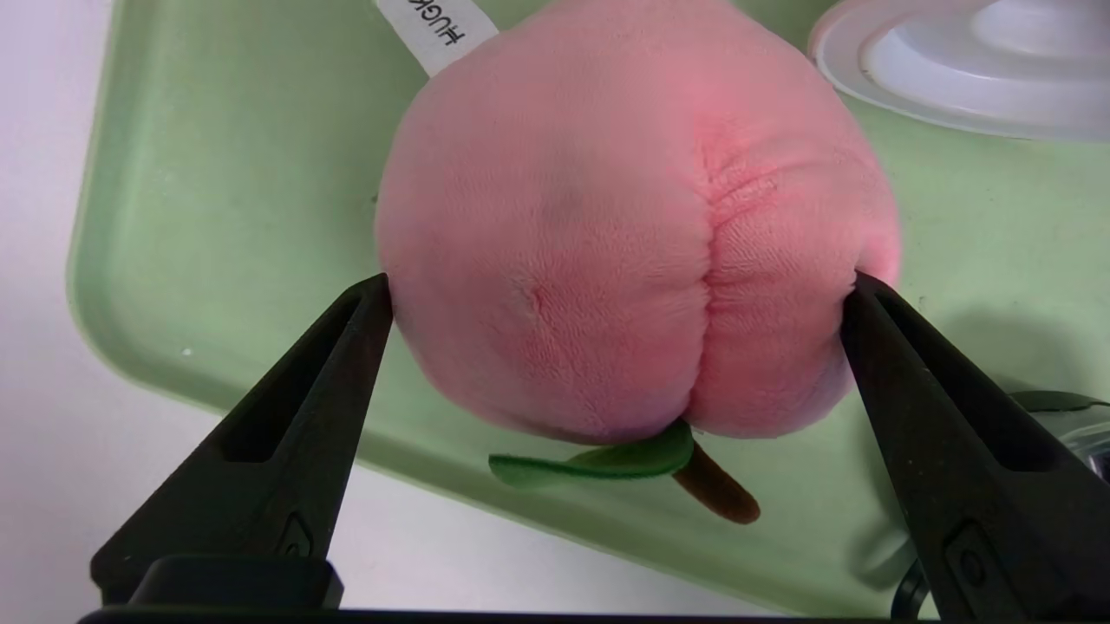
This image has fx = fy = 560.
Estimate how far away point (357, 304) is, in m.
0.104
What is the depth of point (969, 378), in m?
0.085
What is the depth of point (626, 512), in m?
0.201
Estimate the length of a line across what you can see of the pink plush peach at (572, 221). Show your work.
Real size ≈ 9.9 cm
Opposite edges: (375, 221), (897, 221)
Size in the image = 897 − 375 = 522 px
